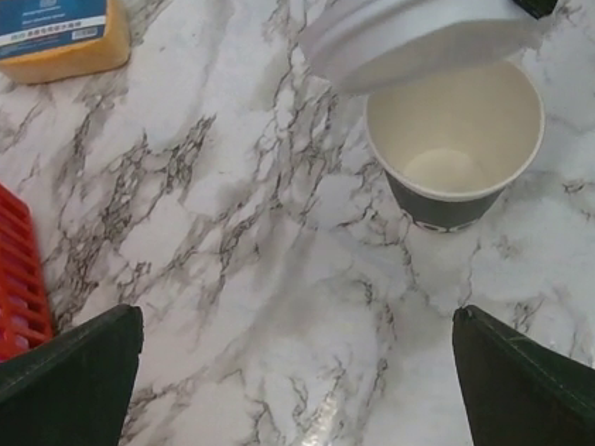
Sliding the white lid straight sideways out of the frame, which way is the longer trip, left or right? left
Is a small rightward camera yaw a good way to centre the dark paper cup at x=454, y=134? yes
Pulling the dark paper cup toward the side edge of the photo it's closest to: right or left? right
Lowering the maximum range of a depth filter until one of the white lid or the dark paper cup is dropped, which goes first? the dark paper cup
Drag the white lid horizontally toward the nearest side edge of the frame. Which of its sides is at the front, left or right? right
